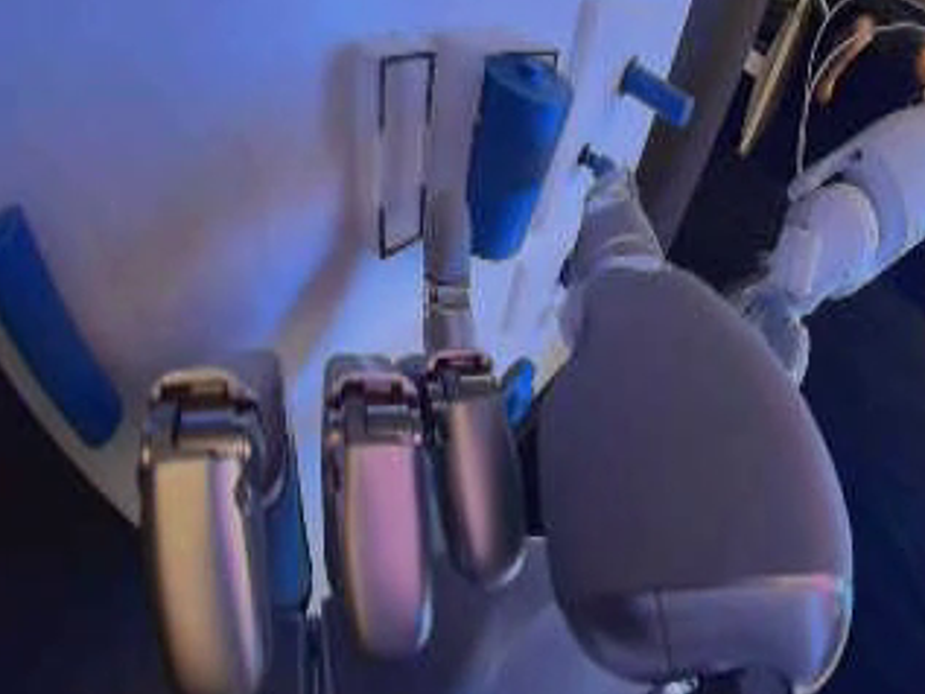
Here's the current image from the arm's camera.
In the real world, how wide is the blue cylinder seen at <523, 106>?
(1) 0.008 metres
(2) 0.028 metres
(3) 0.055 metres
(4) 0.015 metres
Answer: (2)
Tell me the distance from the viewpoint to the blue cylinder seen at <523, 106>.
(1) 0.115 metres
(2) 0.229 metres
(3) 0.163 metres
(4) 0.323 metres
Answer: (1)
